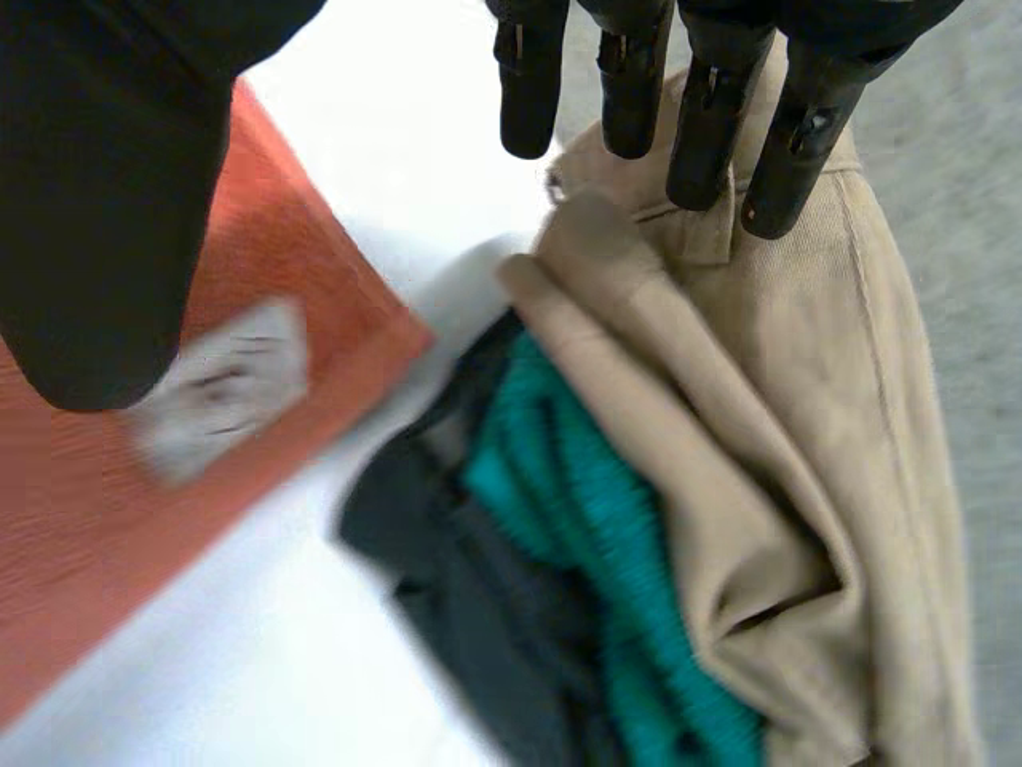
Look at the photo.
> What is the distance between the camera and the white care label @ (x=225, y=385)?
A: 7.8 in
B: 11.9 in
A
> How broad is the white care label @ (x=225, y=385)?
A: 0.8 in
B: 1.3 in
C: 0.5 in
B
